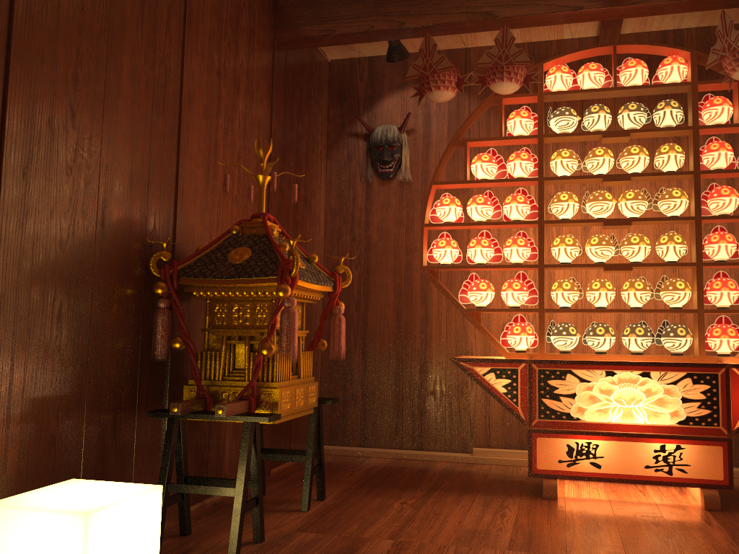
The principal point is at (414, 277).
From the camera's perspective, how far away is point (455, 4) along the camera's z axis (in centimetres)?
319

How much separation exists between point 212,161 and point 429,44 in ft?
3.85

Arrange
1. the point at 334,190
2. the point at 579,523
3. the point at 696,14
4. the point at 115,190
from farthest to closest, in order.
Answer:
the point at 334,190 > the point at 696,14 > the point at 579,523 > the point at 115,190

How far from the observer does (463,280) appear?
3.88m

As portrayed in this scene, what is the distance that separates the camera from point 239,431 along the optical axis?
3014 mm

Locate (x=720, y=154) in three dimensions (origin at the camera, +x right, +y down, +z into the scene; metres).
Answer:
(1.45, -0.58, 3.01)

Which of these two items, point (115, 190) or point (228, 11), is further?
point (228, 11)

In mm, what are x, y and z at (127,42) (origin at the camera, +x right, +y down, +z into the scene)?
(-1011, -828, 2250)

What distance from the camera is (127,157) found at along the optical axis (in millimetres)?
2244

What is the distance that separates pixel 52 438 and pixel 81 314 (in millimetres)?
381

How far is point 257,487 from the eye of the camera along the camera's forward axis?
7.19 feet

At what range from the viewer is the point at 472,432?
12.4 feet

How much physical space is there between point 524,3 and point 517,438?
7.74ft

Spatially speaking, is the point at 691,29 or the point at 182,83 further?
the point at 691,29

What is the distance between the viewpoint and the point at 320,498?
2785 millimetres

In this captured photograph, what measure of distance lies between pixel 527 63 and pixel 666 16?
3.91 feet

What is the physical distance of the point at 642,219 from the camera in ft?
10.1

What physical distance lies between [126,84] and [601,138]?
7.17 feet

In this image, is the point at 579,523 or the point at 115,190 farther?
the point at 579,523

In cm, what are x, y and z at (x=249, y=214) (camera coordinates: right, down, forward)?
(-81, -31, 312)

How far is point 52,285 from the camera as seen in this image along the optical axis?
6.26ft

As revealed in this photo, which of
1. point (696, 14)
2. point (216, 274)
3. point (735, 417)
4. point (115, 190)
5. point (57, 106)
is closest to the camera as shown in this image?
point (57, 106)

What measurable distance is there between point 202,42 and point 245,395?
1.52 metres
